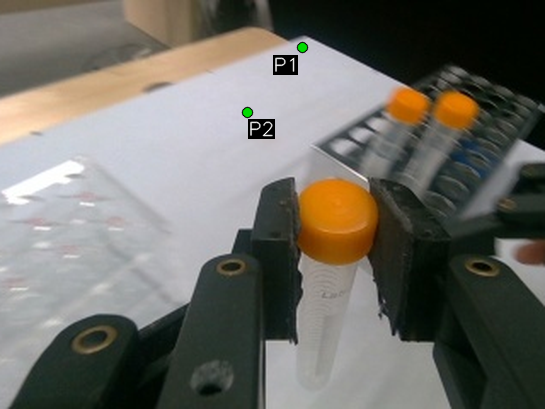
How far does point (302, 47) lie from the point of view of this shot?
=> ~53.7 cm.
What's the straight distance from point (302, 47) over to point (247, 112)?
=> ~20.3 cm.
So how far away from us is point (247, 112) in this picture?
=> ~40.0 cm.
